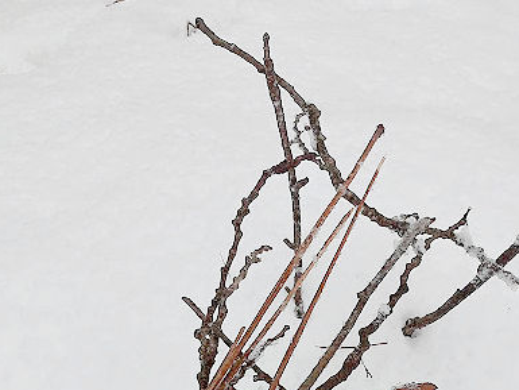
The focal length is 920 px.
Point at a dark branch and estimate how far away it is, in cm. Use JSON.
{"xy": [287, 153], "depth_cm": 105.0}
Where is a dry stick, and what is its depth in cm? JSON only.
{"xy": [353, 196], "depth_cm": 105.2}
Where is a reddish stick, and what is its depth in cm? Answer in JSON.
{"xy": [239, 346], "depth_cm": 84.4}
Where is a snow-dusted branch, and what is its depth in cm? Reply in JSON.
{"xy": [477, 278], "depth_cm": 108.5}
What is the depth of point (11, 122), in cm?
145.4
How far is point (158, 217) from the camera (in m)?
1.343
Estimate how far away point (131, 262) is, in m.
1.293
